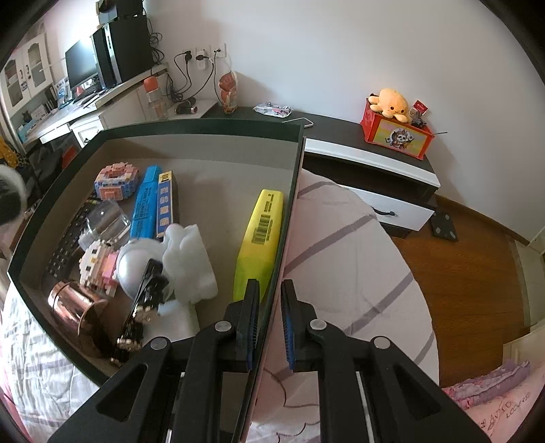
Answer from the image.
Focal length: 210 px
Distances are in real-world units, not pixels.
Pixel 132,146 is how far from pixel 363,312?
30.9 centimetres
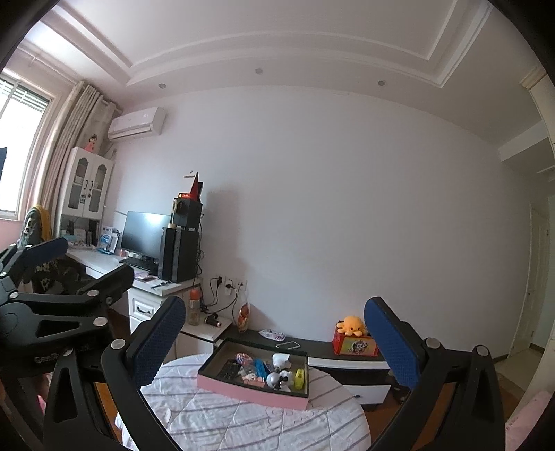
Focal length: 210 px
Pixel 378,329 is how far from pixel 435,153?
209.5 centimetres
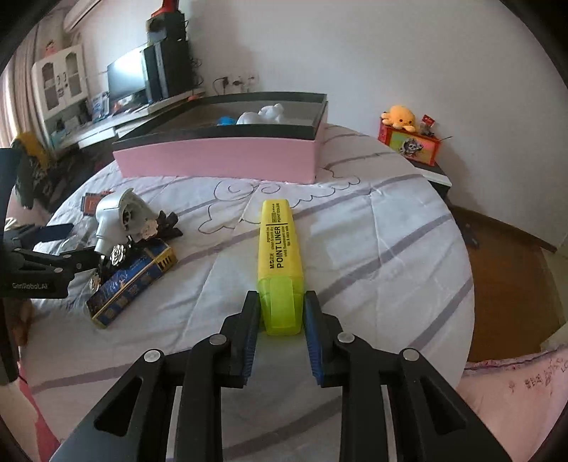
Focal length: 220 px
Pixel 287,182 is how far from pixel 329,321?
15.0 centimetres
